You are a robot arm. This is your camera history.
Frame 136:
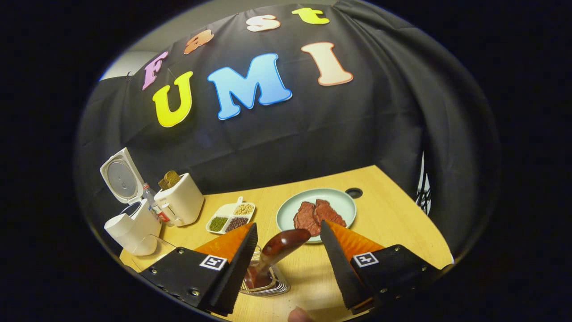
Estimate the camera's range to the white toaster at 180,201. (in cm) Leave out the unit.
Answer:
38.2
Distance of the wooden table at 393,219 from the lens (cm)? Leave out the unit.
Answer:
22.4
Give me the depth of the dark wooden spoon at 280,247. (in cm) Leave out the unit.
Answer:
10.6
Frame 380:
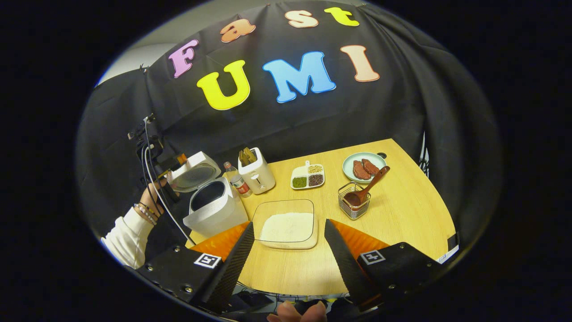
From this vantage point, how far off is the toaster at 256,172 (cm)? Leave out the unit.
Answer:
61.9
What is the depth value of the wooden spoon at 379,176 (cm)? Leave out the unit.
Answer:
31.8
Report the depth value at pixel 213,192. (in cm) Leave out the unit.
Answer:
59.2
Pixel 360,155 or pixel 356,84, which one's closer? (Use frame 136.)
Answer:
pixel 356,84
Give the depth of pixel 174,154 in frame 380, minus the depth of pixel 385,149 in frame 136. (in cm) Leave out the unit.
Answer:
32.5
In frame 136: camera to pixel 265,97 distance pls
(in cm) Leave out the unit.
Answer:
53.2
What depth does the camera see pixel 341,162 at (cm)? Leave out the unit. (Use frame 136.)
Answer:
59.9
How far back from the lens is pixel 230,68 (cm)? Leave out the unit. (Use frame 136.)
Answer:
47.2
